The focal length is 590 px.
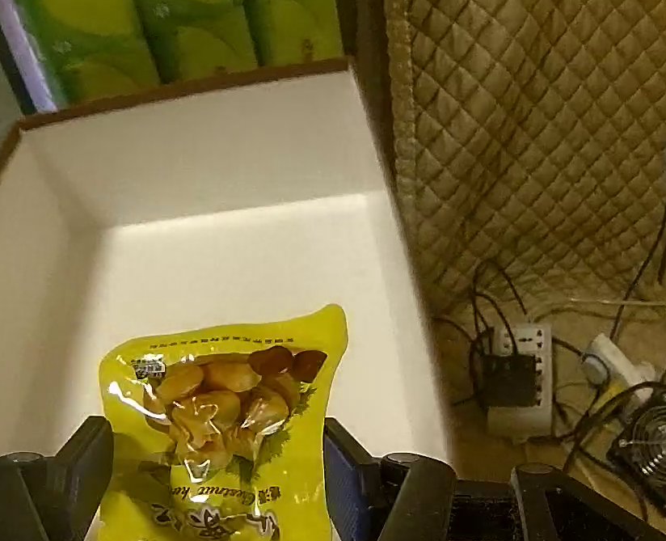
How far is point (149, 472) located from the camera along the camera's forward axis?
0.134m

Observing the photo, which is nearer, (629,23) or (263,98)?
(263,98)

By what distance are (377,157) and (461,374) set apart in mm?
458

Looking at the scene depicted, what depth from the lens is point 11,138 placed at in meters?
0.378

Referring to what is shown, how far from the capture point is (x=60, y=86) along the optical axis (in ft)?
1.393

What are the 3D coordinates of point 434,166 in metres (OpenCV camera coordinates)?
(0.110, -0.110, 0.638)

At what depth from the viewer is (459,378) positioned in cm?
72.7

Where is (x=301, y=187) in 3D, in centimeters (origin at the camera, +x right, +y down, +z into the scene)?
(-2.4, -6.3, 46.1)

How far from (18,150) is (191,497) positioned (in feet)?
1.151

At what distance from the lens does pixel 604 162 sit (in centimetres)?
67.8

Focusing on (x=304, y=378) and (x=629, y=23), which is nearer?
(x=304, y=378)

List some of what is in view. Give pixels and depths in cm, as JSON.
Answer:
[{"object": "yellow chestnut pouch", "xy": [214, 447], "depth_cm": 13.6}]

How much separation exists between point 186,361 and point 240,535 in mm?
51

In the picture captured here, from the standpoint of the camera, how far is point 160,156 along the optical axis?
0.426 metres

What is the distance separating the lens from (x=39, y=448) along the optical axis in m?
0.331

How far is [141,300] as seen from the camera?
41.3 centimetres

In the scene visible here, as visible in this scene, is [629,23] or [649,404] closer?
[629,23]

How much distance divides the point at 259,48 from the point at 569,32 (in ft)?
1.106
